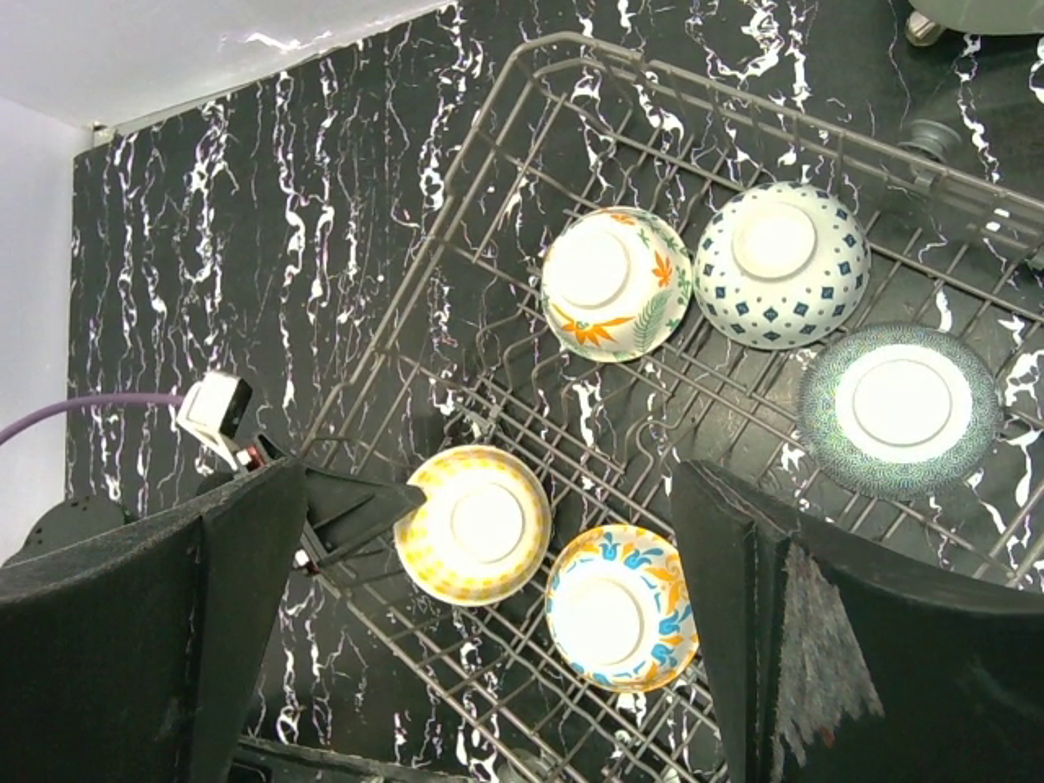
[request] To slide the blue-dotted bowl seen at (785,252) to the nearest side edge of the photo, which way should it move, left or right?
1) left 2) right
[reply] 2) right
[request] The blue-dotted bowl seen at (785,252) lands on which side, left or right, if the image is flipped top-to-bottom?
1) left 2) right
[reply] 2) right
